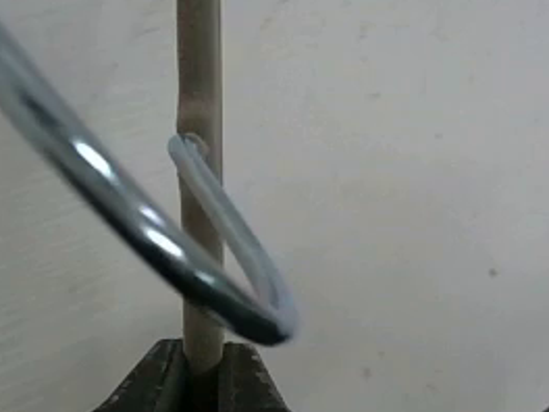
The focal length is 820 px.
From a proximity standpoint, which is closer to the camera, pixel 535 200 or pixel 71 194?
pixel 71 194

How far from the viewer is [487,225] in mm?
368

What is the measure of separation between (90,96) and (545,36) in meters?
0.24

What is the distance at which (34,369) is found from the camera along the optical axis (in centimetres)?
23.4

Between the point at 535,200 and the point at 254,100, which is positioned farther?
the point at 535,200

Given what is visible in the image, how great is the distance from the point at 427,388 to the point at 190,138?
240 millimetres

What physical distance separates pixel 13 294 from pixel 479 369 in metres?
0.22

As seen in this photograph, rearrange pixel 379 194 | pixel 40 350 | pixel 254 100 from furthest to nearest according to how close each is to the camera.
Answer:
pixel 379 194, pixel 254 100, pixel 40 350

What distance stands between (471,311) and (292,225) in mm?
112

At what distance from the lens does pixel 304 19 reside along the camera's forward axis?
0.30 m

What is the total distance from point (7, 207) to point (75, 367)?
53 mm

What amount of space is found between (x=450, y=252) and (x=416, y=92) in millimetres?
70

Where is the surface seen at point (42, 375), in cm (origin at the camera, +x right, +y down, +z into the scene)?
(-6.9, 5.0, 23.5)

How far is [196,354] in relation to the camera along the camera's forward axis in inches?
5.30

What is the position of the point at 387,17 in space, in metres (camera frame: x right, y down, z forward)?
(0.044, -0.073, 0.324)

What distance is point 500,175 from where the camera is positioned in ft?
1.22

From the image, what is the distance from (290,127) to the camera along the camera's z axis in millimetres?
294

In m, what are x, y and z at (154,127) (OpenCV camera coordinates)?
(-0.038, -0.024, 0.259)

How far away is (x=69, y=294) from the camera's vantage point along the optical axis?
0.790ft

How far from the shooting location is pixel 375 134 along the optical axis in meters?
0.32

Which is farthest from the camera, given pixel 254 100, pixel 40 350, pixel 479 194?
pixel 479 194

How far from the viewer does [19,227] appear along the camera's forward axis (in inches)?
9.08

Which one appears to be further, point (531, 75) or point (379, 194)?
point (531, 75)
